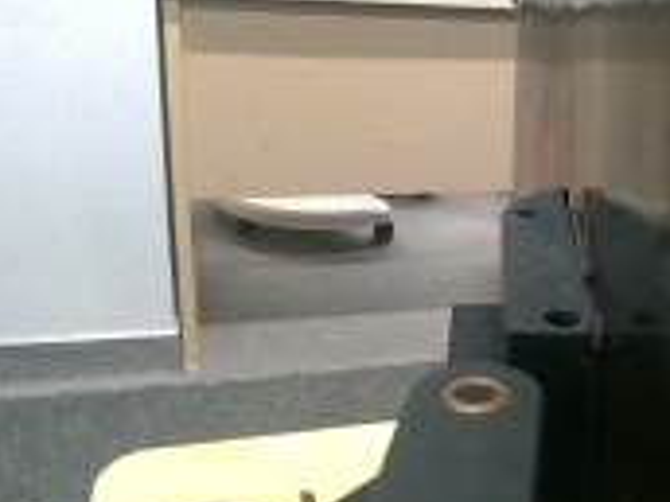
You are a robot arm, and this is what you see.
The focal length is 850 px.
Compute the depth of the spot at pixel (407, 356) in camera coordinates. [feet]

about 5.5 feet

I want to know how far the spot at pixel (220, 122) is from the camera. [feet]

about 4.8 feet

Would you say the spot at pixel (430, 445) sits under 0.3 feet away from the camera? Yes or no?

yes

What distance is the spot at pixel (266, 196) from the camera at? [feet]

about 5.1 feet

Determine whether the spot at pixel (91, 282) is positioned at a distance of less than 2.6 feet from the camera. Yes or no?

no

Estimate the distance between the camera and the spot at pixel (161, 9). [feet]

about 4.5 feet

